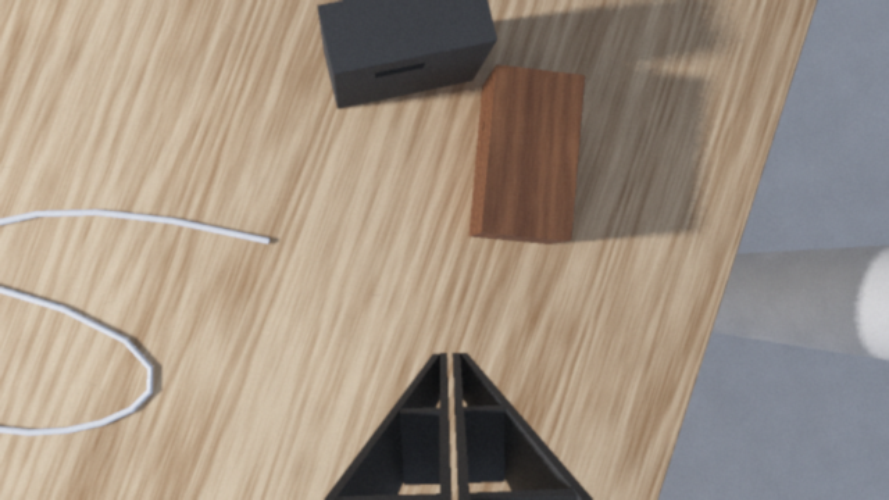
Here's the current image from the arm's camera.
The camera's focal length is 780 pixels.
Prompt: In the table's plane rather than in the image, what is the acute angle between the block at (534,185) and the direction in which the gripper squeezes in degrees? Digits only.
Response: 83

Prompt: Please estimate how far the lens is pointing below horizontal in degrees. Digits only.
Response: 83

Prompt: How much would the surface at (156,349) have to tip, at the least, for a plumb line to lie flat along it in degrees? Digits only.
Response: 90

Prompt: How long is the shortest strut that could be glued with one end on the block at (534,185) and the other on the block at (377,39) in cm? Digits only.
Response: 0.6

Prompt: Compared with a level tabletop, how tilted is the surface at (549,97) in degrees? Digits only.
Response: 0

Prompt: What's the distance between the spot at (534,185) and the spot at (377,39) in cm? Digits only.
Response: 11.5

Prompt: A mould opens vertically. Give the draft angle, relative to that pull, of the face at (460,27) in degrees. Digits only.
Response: 90

